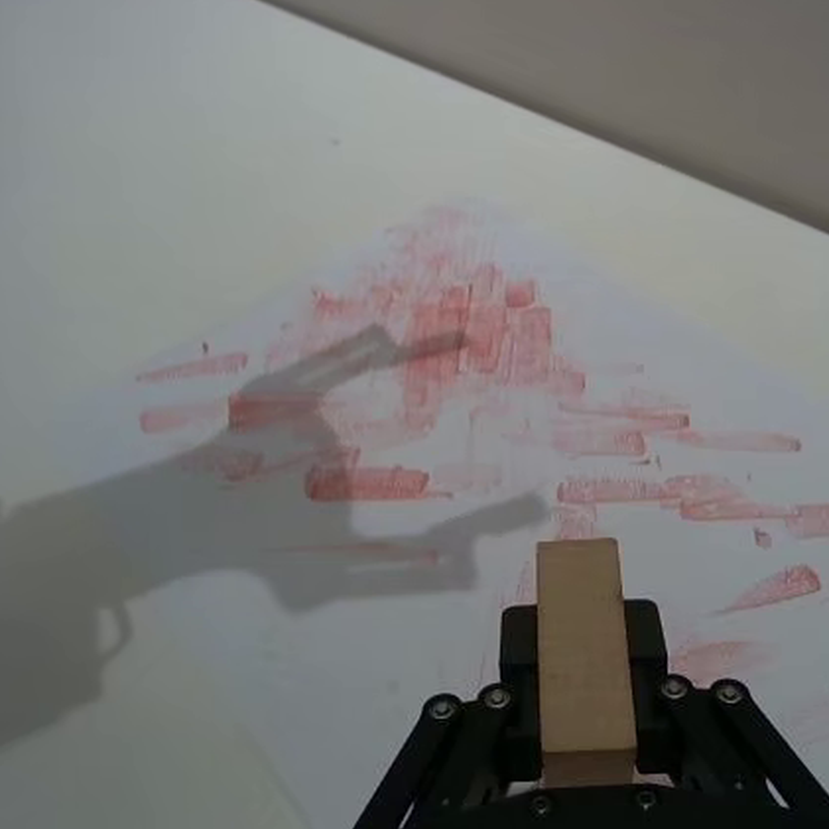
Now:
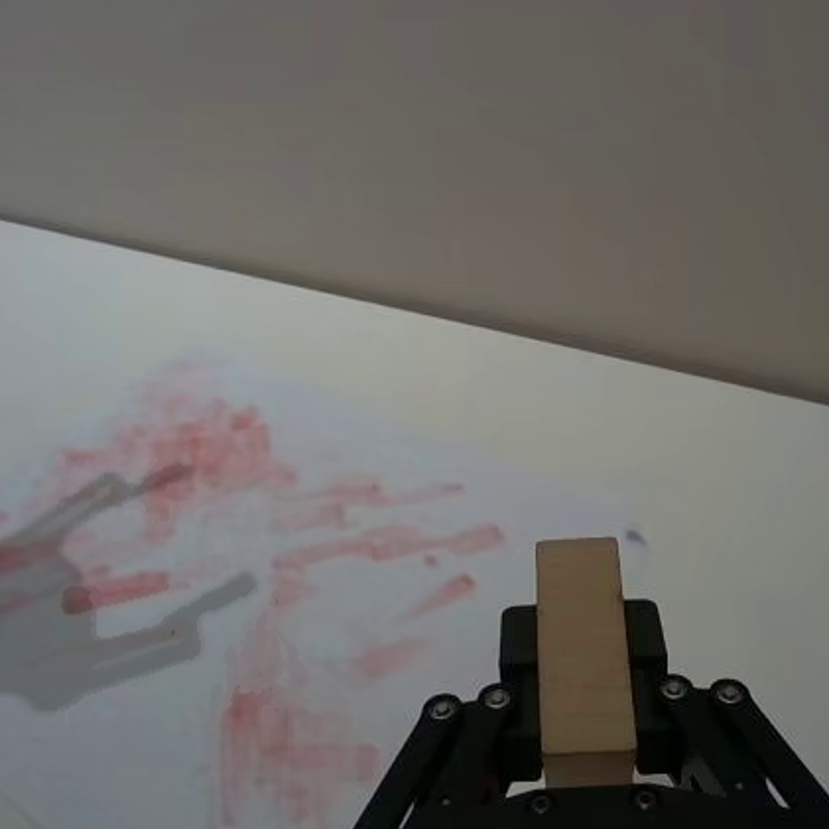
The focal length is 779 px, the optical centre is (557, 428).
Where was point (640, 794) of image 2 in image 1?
on the gripper
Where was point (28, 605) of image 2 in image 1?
[267, 477]
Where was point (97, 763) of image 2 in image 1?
[340, 707]
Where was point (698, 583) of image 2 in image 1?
out of view
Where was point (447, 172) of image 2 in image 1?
out of view
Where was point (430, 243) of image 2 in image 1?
[775, 113]
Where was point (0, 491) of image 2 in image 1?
[243, 327]
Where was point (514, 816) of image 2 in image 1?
on the gripper
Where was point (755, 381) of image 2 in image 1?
out of view
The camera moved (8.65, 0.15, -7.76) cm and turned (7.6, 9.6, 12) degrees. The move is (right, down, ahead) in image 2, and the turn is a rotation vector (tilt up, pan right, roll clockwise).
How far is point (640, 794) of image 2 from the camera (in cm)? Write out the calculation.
In image 1: it moves with the camera, so can't triangulate
Estimated depth: about 11.1 cm
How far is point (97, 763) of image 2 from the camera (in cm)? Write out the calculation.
In image 1: (340, 707)
Lens distortion: small
Corrected for the turn = (340, 707) rotated by (-7.6, -9.6, -12) degrees = (257, 911)
Shift in x = 257 - 97 = 160 px
Pixels from centre = 257 - 557 = -300 px
Depth = (focal length * move right - pixels from centre * move ahead) / shift = (779 * 8.65 - (-300) * (-7.76)) / 160 = (6738.35 - 2328) / 160 = 4410.35 / 160 = 27.6 cm
